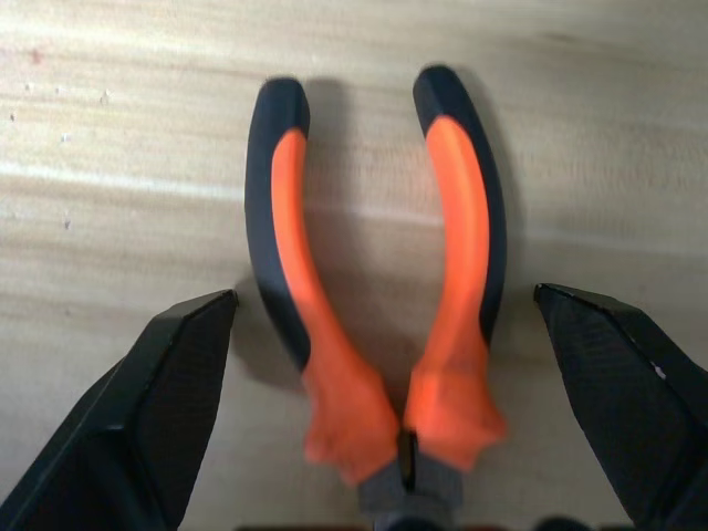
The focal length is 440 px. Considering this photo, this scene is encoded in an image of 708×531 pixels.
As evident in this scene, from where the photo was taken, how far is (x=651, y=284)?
0.11m

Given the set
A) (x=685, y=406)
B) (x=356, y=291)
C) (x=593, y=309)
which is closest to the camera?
(x=685, y=406)

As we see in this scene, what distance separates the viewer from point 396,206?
112 millimetres

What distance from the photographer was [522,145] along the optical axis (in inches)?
4.59

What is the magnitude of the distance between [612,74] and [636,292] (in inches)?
2.42

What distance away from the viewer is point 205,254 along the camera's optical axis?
0.361 ft

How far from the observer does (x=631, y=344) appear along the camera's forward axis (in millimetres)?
71

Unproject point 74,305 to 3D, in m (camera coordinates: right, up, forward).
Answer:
(-0.068, -0.010, 0.107)

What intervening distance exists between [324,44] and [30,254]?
0.10 meters

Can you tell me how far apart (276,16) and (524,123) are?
0.246 feet

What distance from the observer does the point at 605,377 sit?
0.253 ft

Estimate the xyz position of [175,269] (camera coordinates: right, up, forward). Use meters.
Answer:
(-0.044, -0.001, 0.109)

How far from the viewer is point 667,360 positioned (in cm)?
6.7

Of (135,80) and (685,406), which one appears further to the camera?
(135,80)

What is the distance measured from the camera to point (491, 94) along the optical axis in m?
0.12

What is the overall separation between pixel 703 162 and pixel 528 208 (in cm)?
5.3

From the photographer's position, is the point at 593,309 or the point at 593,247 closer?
the point at 593,309

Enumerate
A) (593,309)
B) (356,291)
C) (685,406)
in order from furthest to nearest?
(356,291) → (593,309) → (685,406)

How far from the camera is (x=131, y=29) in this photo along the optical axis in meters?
0.12

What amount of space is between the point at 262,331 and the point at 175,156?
0.169ft

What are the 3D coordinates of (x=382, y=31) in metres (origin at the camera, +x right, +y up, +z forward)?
(0.009, 0.066, 0.121)

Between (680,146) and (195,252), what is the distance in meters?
0.13

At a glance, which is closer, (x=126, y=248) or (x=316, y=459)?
(x=316, y=459)
